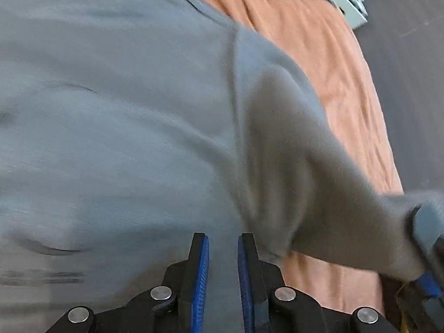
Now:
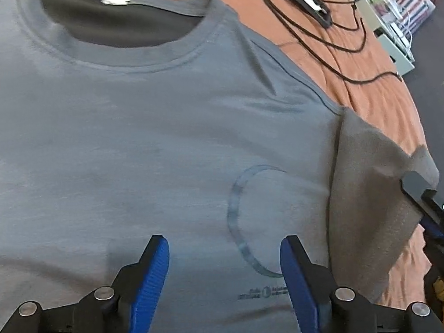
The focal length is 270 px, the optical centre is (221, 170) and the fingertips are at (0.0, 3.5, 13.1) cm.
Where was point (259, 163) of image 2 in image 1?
[51, 79]
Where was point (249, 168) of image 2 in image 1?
[31, 85]
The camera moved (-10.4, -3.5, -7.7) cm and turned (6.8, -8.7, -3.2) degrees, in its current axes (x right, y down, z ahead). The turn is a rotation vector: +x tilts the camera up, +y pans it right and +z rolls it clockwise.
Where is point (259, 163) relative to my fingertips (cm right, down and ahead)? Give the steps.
Match in image 1: (51, 79)
Lens distortion: too large to triangulate
Estimated depth ≈ 21.7 cm
Right of the camera = (x - centre x) × depth / focal length = (259 - 221) × 21.7 / 270 = 3.1 cm
Down from the camera = (y - centre y) × depth / focal length = (163 - 170) × 21.7 / 270 = -0.6 cm
From the fingertips = (right, down, depth) - fingertips = (3.1, -0.6, 21.7) - (0.0, 3.5, 13.1) = (3.1, -4.1, 8.6) cm
Between the fingers? no
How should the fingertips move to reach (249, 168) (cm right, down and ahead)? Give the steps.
Match in image 1: (31, 85)
Lens distortion: too large to triangulate
Estimated depth ≈ 21.0 cm
Right of the camera = (x - centre x) × depth / focal length = (249 - 221) × 21.0 / 270 = 2.2 cm
Down from the camera = (y - centre y) × depth / focal length = (168 - 170) × 21.0 / 270 = -0.2 cm
From the fingertips = (right, down, depth) - fingertips = (2.2, -0.2, 21.0) - (0.0, 3.5, 13.1) = (2.2, -3.7, 7.9) cm
Between the fingers? no
